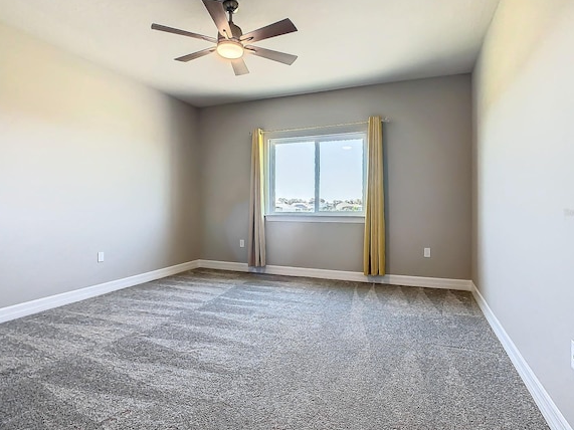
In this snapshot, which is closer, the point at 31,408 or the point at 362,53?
the point at 31,408

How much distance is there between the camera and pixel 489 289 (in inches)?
112

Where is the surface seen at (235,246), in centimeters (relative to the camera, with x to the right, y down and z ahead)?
(-82, 50, 500)

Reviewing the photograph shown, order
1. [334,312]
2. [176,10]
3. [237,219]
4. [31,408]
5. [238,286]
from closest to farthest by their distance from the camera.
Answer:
[31,408] < [176,10] < [334,312] < [238,286] < [237,219]

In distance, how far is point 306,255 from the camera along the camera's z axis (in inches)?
180

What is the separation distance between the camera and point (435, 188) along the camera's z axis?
3.97m

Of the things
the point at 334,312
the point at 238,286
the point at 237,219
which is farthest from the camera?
the point at 237,219

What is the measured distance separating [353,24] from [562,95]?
1844 mm

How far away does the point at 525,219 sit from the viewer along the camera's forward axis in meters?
1.89

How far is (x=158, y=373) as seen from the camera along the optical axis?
190 cm

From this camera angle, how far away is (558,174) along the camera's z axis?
57.3 inches

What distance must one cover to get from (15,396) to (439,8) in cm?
383

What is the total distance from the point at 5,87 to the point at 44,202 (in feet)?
3.49

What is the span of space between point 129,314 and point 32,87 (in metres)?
2.35

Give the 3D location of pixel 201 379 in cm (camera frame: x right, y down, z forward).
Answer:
(-50, 96, 184)

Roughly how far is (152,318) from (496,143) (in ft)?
10.8

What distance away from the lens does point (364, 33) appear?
288 centimetres

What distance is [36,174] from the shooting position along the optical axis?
2987mm

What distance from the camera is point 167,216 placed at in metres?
4.63

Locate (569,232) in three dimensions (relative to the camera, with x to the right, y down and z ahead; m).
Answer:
(1.19, 0.07, 1.35)

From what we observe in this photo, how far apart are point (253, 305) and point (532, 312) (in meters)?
2.27

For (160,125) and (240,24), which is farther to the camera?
(160,125)
